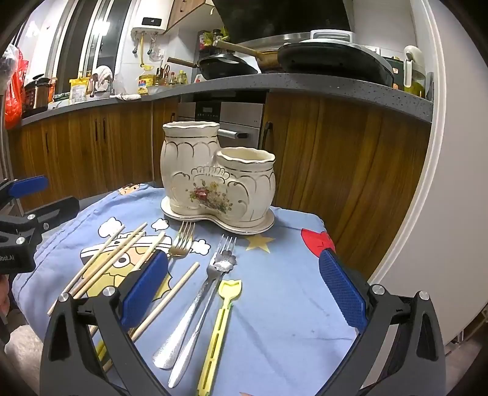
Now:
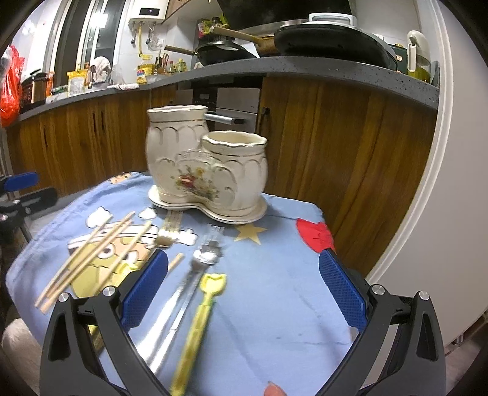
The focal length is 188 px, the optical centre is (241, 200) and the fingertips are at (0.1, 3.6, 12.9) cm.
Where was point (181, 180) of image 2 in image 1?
[195, 193]
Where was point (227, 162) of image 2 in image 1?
[241, 178]
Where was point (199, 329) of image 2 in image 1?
[220, 331]
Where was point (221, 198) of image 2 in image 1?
[234, 211]
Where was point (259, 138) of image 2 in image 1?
[268, 155]
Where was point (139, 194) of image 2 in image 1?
[149, 205]
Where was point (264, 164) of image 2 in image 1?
[272, 179]
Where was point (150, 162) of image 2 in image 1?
[164, 175]
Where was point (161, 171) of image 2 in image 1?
[176, 184]
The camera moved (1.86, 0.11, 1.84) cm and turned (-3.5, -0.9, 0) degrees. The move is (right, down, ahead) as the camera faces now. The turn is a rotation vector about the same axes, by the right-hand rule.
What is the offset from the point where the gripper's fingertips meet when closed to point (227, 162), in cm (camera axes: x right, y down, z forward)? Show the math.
In image 1: (241, 178)
Lens distortion: small
Without the rotation = (241, 178) rotated by (3.5, 0.9, 0) degrees = (244, 166)
Disparity in x = 244 - 227 = 17 px
Pixels from centre = 244 - 241 = 3 px
Depth = (focal length * move right - pixels from centre * move ahead) / disparity = (188 * 1.86 - 3 * 1.84) / 17 = (349.68 - 5.52) / 17 = 344.16 / 17 = 20.2 cm
Right of the camera = (x - centre x) * depth / focal length = (227 - 241) * 20.2 / 188 = -1.5 cm
Down from the camera = (y - centre y) * depth / focal length = (162 - 200) * 20.2 / 188 = -4.1 cm
From the fingertips = (right, down, depth) - fingertips = (-1.5, -4.1, 20.2) - (0.1, 3.6, 12.9) = (-1.6, -7.7, 7.3) cm
If I closed now, would that point be between the fingertips? no
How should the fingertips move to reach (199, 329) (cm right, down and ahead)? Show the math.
In image 1: (220, 331)
Lens distortion: too large to triangulate
Depth: about 12.6 cm
Right of the camera: about -3.5 cm
Down from the camera: about 10.8 cm
From the fingertips = (right, down, depth) - fingertips = (-3.5, 10.8, 12.6) - (0.1, 3.6, 12.9) = (-3.6, 7.2, -0.3) cm
If I closed now, would that point be between the fingertips? no
